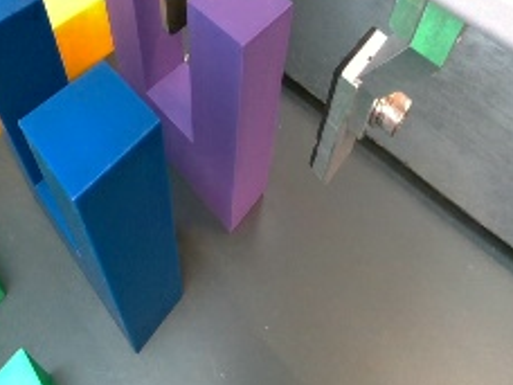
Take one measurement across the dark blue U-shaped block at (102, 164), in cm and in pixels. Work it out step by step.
Physical size ≈ 9.9 cm
Endpoints: (61, 92), (179, 297)
Size in the image = √((179 − 61)² + (297 − 92)²) = 237 px
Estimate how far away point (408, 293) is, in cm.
18.8
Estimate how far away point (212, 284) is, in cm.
18.7
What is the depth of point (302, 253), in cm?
19.8
